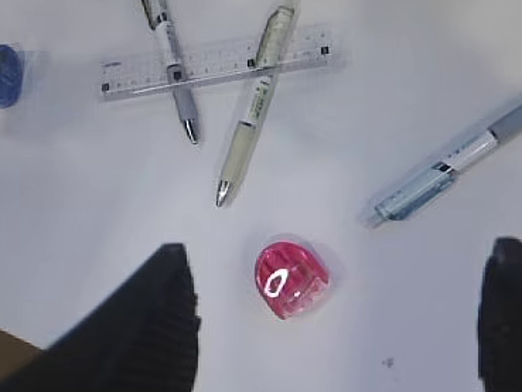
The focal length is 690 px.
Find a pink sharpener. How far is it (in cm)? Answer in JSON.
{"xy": [296, 280], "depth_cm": 40.4}
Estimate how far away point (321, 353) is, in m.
0.408
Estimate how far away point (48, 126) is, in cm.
47.9
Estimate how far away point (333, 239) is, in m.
0.424
